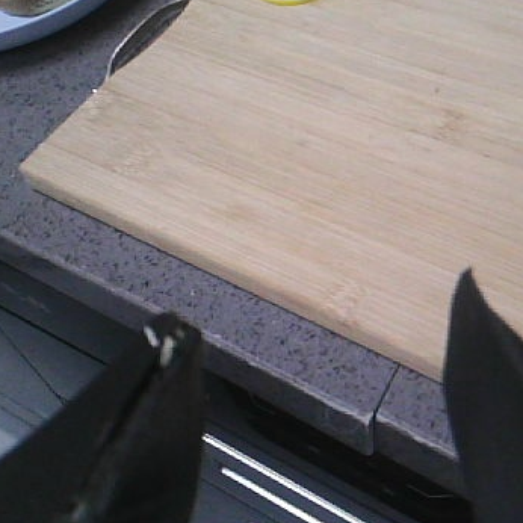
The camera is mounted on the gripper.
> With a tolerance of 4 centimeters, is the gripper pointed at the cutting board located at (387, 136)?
No
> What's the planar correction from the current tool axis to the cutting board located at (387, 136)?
The sideways and vertical offset from the gripper's axis to the cutting board located at (387, 136) is 3.7 centimeters to the right and 5.1 centimeters down.
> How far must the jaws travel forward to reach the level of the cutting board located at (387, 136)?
Projected onto the approach axis, the distance from the fingertips to the cutting board located at (387, 136) comes to 25.8 centimeters.
